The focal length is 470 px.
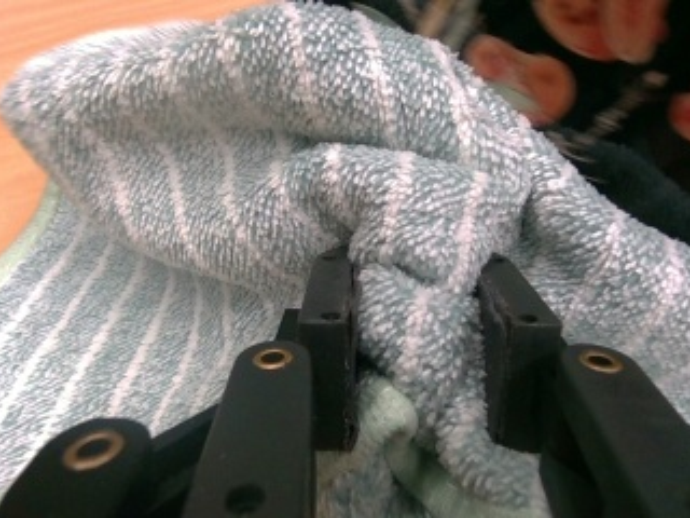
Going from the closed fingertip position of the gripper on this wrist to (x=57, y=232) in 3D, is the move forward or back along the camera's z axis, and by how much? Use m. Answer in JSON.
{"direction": "forward", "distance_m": 0.027}

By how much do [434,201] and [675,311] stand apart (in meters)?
0.049

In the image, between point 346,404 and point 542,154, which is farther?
point 542,154

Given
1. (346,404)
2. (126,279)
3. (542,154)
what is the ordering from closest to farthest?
(346,404), (542,154), (126,279)

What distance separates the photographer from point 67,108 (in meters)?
0.098

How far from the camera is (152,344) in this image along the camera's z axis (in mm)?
112

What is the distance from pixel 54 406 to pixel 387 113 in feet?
0.303

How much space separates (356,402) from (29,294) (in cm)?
9.4

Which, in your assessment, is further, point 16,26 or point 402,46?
point 16,26

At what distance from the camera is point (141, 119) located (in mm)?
98

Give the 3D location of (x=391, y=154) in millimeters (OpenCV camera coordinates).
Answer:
(9, -21, 93)

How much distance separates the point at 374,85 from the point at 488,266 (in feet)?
0.136

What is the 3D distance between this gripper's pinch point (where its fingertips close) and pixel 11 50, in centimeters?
23.3

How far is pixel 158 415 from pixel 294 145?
64 millimetres

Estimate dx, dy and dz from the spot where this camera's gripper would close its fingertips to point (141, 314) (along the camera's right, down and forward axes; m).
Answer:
(-0.064, 0.006, 0.003)

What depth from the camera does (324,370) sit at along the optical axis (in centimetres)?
7.4

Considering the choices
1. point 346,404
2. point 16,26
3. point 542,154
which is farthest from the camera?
point 16,26

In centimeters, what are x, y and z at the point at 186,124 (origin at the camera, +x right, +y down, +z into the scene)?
(-3.3, -2.8, 9.8)

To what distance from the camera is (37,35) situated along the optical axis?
0.778 feet

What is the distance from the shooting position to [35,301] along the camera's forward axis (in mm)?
122

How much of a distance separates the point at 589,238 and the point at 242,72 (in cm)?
7.4

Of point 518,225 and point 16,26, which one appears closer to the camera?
point 518,225

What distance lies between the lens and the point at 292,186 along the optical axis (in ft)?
0.309

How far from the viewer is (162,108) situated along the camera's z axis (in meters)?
0.096

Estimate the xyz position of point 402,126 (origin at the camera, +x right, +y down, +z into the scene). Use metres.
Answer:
(0.011, -0.026, 0.092)

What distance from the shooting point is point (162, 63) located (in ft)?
0.306

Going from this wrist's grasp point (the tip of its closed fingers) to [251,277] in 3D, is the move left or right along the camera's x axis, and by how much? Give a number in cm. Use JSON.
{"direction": "left", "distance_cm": 3.4}
